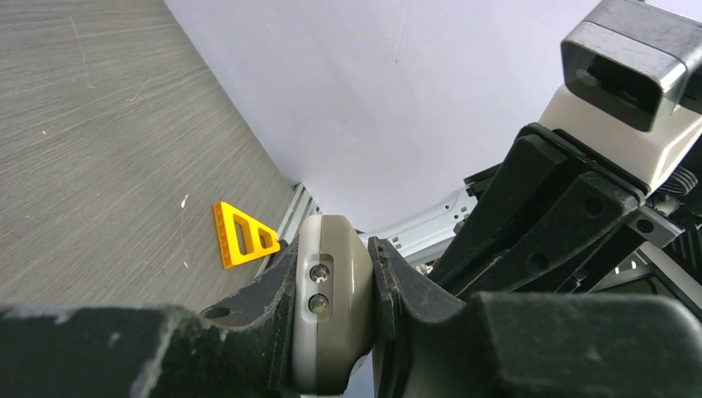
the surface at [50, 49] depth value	38.7 centimeters
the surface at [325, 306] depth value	9.2 centimeters
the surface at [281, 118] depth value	74.8 centimeters
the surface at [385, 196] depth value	82.2 centimeters
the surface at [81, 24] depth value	44.0 centimeters
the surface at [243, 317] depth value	6.9 centimeters
